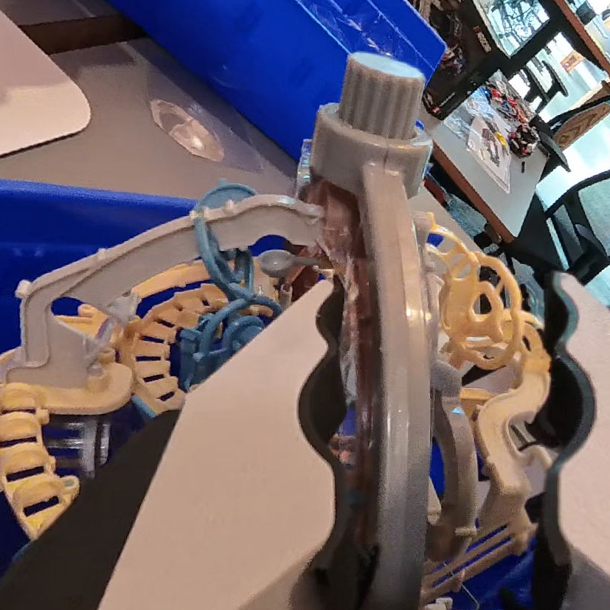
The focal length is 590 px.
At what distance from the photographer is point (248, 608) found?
6.6 cm

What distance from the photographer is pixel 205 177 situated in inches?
17.06

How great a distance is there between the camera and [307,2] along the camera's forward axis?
0.593 m

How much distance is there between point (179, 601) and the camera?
0.224 ft

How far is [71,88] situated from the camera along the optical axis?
15.75 inches

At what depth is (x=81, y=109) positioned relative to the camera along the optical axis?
0.396 meters

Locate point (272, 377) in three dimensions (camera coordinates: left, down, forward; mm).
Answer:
(4, 12, 102)

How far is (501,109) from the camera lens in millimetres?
2240

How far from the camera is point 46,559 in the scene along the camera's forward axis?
77 mm

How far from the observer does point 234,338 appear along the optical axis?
17.7 centimetres

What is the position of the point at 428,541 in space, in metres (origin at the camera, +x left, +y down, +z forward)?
(-0.031, 0.059, 0.139)
